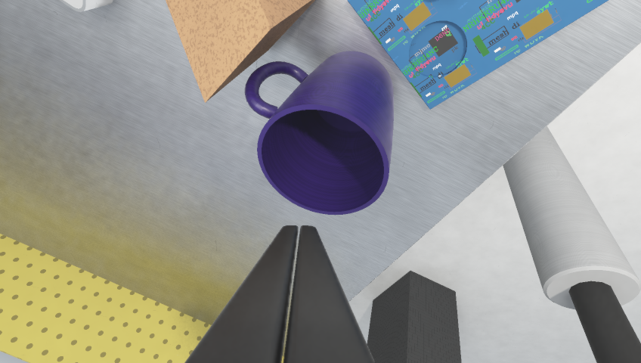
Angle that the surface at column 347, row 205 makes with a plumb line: 1 deg
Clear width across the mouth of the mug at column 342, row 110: 86mm
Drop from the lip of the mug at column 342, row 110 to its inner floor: 112mm
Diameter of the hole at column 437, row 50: 44mm
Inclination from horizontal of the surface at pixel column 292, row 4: 90 deg
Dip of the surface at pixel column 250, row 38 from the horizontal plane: 35 deg
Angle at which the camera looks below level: 47 deg
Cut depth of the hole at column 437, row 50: 3mm
